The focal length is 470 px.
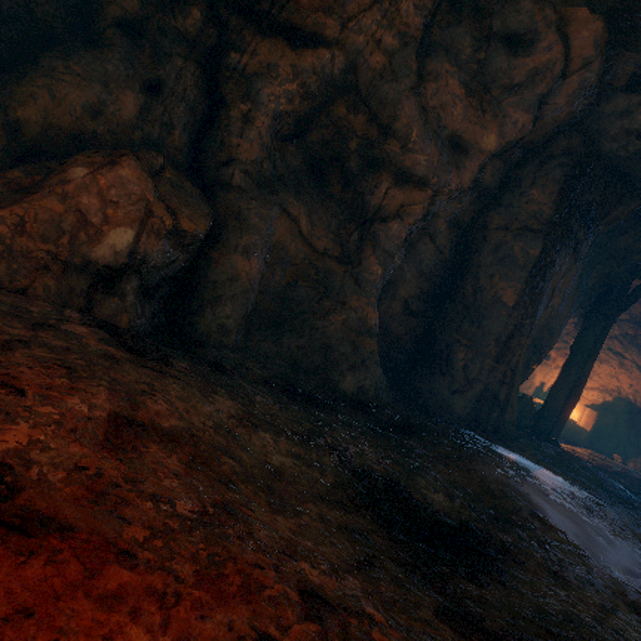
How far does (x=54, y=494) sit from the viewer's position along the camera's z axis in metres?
1.47

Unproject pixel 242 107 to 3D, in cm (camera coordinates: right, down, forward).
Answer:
(-88, -239, 507)

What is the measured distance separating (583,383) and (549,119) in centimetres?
638

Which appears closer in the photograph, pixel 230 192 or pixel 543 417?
pixel 230 192

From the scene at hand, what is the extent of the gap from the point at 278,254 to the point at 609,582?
13.3 feet

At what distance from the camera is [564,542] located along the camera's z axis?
12.0 ft

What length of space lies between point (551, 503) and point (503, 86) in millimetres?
4559

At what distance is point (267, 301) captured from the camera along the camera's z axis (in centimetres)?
543

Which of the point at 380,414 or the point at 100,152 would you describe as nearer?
the point at 100,152

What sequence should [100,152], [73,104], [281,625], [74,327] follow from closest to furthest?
[281,625], [74,327], [100,152], [73,104]

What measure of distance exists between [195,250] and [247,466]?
2.37 metres

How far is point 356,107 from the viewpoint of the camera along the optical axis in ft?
17.5

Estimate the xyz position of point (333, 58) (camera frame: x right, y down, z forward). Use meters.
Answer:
(0.13, -2.82, 4.86)

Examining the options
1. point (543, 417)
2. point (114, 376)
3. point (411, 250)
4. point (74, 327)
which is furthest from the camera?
point (543, 417)

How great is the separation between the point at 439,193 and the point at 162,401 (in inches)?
188

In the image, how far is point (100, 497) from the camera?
61.2 inches

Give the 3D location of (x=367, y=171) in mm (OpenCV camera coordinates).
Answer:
(578, -1895, 5848)

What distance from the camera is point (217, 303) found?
14.6 feet

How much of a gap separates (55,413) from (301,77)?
4419mm

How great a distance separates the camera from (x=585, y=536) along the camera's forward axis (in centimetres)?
398

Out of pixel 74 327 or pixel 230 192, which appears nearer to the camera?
pixel 74 327

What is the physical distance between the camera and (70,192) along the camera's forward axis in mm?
3210

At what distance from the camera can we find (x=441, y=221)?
7.15 metres
